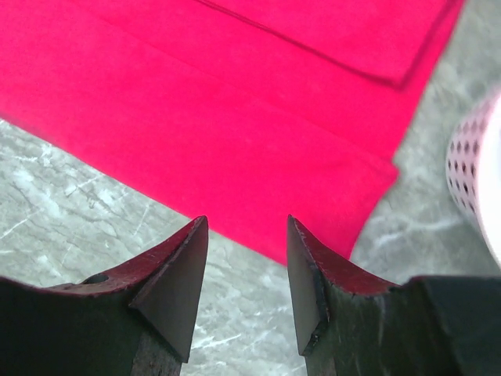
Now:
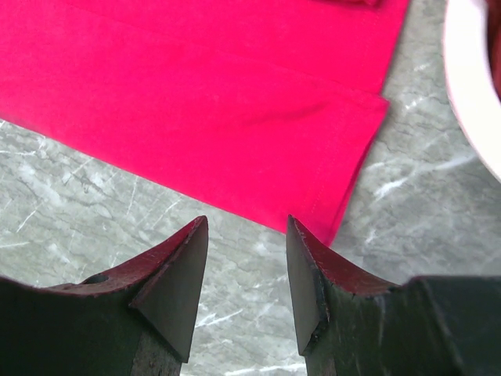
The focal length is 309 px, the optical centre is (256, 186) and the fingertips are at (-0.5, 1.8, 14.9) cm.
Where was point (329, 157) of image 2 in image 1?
[342, 208]
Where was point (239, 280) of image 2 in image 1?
[241, 307]
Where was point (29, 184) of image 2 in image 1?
[23, 191]
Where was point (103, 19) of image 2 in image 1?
[139, 43]
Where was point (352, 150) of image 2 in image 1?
[363, 206]
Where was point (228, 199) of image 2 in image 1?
[243, 233]
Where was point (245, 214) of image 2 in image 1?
[256, 248]
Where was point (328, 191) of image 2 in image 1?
[338, 238]
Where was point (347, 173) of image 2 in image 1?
[356, 225]
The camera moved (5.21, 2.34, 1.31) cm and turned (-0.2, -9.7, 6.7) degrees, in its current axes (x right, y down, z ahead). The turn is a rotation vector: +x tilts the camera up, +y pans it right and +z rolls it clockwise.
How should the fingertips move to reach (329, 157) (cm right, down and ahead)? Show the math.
Match in image 1: (342, 208)
Lens distortion: small
With the camera's turn undone = (342, 208) rotated by (0.2, 9.7, -6.7) degrees = (404, 194)
Parallax in x = 404 − 329 = 75 px
Pixels from centre = 404 − 256 = 148 px
Depth = (focal length × move right − pixels from centre × move ahead) ÷ parallax = (309 × 5.21 − 148 × 1.31) ÷ 75 = (1609.89 − 193.88) ÷ 75 = 1416.01 ÷ 75 = 18.9 cm
Right of the camera = (x − centre x) × depth ÷ focal length = (329 − 256) × 18.9 ÷ 309 = 4.5 cm
Down from the camera = (y − centre y) × depth ÷ focal length = (157 − 186) × 18.9 ÷ 309 = -1.8 cm
Offset = (right, down, depth) − fingertips = (4.5, -1.8, 18.9) − (-0.5, 1.8, 14.9) = (5.0, -3.6, 4.0) cm
Between the fingers? no
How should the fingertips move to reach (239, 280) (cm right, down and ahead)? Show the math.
Match in image 1: (241, 307)
Lens distortion: small
With the camera's turn undone = (241, 307) rotated by (0.2, 9.7, -6.7) degrees = (308, 305)
Parallax in x = 308 − 239 = 69 px
Pixels from centre = 308 − 256 = 52 px
Depth = (focal length × move right − pixels from centre × move ahead) ÷ parallax = (309 × 5.21 − 52 × 1.31) ÷ 69 = (1609.89 − 68.12) ÷ 69 = 1541.77 ÷ 69 = 22.3 cm
Right of the camera = (x − centre x) × depth ÷ focal length = (239 − 256) × 22.3 ÷ 309 = -1.2 cm
Down from the camera = (y − centre y) × depth ÷ focal length = (280 − 186) × 22.3 ÷ 309 = 6.8 cm
Offset = (right, down, depth) − fingertips = (-1.2, 6.8, 22.3) − (-0.5, 1.8, 14.9) = (-0.7, 5.0, 7.4) cm
Between the fingers? no
